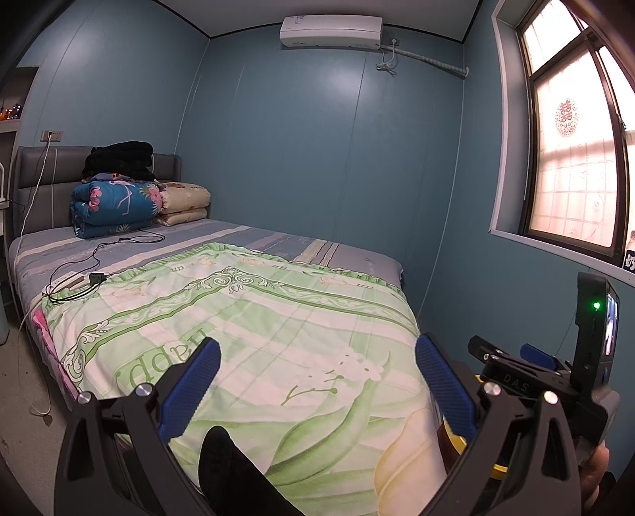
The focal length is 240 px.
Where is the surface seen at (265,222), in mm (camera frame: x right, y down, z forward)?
(-452, -408, 2054)

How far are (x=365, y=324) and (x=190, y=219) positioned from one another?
5.899 feet

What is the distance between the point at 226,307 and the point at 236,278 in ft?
0.677

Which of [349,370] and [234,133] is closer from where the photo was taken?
[349,370]

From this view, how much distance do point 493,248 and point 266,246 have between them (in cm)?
125.9

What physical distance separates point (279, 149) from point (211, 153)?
742 mm

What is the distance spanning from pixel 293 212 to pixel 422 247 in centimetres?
108.1

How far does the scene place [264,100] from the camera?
1.775 metres

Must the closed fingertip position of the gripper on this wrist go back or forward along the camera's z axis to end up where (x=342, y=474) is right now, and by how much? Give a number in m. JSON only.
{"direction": "forward", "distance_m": 0.104}

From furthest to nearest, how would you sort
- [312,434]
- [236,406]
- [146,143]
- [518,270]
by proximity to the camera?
[146,143]
[518,270]
[236,406]
[312,434]

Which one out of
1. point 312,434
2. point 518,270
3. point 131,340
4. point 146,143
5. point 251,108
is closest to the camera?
point 312,434

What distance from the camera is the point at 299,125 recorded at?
1772mm

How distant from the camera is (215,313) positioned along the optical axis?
0.587 m

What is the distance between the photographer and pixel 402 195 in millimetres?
1728

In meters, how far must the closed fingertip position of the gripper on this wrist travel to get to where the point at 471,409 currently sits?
0.088

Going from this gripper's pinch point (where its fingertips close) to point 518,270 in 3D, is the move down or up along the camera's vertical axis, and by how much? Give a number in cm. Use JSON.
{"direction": "up", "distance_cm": 3.5}

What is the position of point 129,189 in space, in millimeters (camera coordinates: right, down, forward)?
(-1179, -502, 1129)

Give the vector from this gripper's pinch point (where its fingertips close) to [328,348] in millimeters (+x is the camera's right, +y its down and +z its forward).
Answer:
(26, 141, 398)

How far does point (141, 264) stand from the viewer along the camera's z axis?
2.761 ft

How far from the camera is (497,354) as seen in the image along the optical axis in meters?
0.150

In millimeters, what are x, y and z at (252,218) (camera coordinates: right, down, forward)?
(-573, -455, 2072)

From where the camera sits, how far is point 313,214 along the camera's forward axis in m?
1.939

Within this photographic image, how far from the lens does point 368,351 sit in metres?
0.514

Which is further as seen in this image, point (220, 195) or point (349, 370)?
point (220, 195)

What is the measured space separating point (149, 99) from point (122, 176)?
1104mm

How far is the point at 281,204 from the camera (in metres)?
1.981

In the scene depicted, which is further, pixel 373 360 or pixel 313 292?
pixel 313 292
